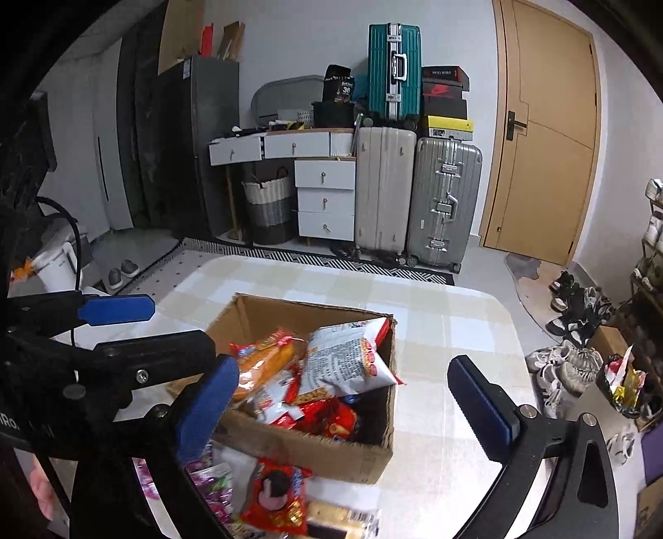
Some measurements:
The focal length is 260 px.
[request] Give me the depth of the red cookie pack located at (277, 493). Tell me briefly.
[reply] Estimated at 175mm.
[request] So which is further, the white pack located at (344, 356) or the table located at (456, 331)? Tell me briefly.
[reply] My answer is the table.
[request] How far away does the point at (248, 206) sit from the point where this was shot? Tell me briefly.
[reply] Estimated at 1766mm.
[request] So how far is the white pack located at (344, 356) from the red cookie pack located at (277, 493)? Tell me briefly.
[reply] Approximately 153mm.
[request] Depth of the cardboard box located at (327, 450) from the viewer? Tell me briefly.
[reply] The camera is 162mm from the cardboard box located at (327, 450).
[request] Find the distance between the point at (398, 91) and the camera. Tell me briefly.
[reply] About 1189mm.
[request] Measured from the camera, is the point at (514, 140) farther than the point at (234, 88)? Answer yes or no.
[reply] No
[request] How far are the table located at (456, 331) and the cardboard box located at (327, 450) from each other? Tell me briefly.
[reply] Approximately 324mm.
